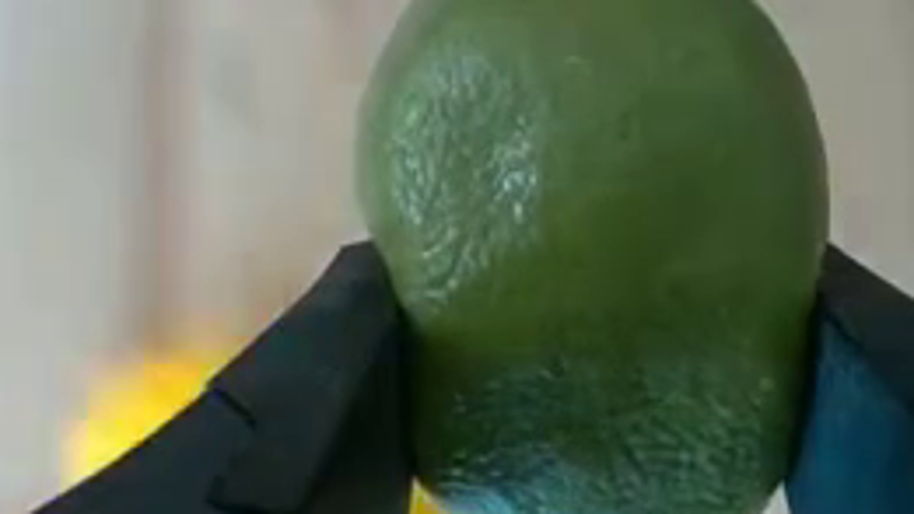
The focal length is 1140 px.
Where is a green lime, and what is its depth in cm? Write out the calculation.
Pixel: (593, 190)
Edges: (372, 230), (824, 230)
Size in pixels = 824 - 372 = 452 px
Real size ≈ 3.6 cm
Depth = focal length · real size / size in pixels = 1140 · 3.6 / 452 = 9.1 cm
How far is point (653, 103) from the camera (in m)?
0.08
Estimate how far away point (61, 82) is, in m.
0.24
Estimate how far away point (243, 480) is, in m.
0.06
